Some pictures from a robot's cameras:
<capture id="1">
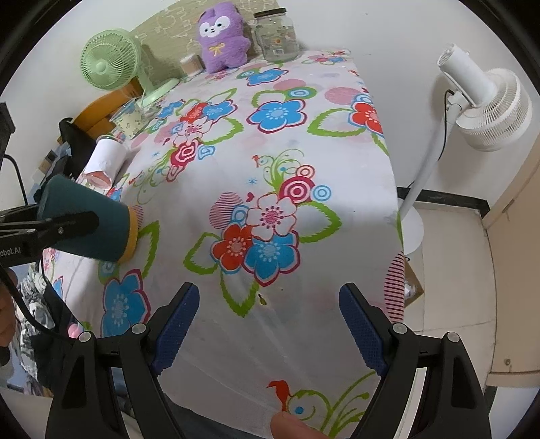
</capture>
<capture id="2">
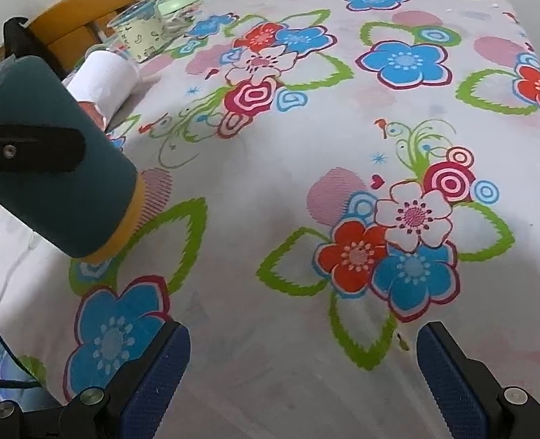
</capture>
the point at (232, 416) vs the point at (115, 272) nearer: the point at (232, 416)
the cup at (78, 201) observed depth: 13 centimetres
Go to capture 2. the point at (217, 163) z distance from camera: 22 centimetres
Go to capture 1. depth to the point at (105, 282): 18 centimetres
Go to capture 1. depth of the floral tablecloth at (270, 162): 19 centimetres
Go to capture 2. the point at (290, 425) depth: 12 centimetres
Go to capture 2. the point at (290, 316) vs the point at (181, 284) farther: the point at (181, 284)
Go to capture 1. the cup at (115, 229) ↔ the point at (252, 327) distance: 14 centimetres
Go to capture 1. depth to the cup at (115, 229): 15 centimetres
